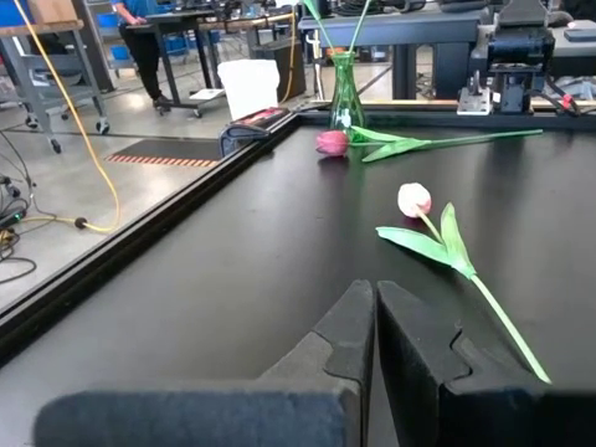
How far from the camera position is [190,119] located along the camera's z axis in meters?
4.097

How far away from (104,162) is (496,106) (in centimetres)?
326.0

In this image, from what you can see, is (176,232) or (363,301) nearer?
(363,301)

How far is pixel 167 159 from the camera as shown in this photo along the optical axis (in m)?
3.167

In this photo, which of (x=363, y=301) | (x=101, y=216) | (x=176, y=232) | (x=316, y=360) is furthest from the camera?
(x=101, y=216)

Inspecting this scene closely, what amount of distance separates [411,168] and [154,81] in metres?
4.365

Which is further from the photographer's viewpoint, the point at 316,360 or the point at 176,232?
the point at 176,232

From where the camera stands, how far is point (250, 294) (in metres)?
0.335

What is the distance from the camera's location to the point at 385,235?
0.371m

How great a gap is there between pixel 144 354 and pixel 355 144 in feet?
1.365

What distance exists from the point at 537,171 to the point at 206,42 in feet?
14.551

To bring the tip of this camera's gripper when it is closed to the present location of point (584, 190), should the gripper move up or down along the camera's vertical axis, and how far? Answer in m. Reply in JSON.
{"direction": "up", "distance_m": 0.056}

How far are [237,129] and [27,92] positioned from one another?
388.4 cm

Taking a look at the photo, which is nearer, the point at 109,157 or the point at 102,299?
the point at 102,299

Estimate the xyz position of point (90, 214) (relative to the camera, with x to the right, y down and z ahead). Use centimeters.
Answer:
(-122.6, -5.4, 251.4)

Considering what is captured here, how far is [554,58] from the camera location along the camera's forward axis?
0.851m

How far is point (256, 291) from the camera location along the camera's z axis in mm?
338

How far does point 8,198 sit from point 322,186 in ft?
10.007

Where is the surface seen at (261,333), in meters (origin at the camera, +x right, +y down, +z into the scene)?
(-0.025, 0.079, 0.292)

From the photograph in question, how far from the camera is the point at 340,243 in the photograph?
381mm

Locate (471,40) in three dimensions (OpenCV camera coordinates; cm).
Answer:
(39.5, -41.8, 87.8)

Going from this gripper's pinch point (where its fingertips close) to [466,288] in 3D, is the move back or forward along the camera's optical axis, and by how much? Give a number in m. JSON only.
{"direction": "forward", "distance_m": 0.192}

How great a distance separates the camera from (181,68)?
203.38 inches

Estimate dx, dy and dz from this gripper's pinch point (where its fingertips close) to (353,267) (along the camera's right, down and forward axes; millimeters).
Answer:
(27, 18, 239)

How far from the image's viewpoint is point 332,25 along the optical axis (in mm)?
992

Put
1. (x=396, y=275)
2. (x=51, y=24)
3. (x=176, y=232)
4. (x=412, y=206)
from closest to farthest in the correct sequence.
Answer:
(x=396, y=275) < (x=412, y=206) < (x=176, y=232) < (x=51, y=24)

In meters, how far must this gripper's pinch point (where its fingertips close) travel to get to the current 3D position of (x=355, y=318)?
0.030
